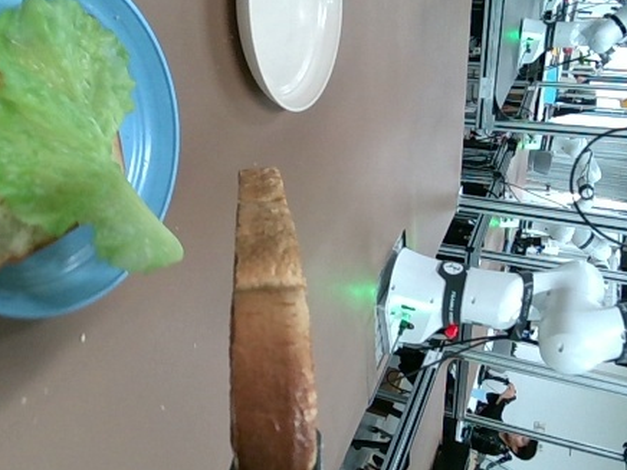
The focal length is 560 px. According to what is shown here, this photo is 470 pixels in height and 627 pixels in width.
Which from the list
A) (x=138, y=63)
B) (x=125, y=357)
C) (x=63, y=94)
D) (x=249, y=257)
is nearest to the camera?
(x=249, y=257)

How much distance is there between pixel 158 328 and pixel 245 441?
37.0 centimetres

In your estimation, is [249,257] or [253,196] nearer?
[249,257]

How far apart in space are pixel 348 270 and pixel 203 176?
0.444 meters

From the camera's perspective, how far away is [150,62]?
0.375 meters

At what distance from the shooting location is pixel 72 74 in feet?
0.920

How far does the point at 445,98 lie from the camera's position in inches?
53.92

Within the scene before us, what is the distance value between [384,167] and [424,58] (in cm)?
29.2

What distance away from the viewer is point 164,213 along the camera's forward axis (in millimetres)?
404

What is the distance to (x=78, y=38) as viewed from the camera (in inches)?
11.38

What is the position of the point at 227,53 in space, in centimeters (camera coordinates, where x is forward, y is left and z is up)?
(49.3, 7.5, 15.9)

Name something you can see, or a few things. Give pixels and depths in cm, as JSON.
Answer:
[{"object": "ruffled green lettuce leaf", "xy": [66, 115], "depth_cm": 27.8}, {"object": "blue plate", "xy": [158, 88], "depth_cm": 38.5}, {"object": "beige plate", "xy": [288, 0], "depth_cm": 55.7}]

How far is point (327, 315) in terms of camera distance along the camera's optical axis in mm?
826

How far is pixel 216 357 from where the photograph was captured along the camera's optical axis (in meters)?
0.552

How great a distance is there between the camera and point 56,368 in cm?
36.7

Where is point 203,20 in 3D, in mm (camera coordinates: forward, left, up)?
(454, 89, 173)

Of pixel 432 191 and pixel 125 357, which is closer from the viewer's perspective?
pixel 125 357

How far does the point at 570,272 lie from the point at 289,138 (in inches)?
26.52
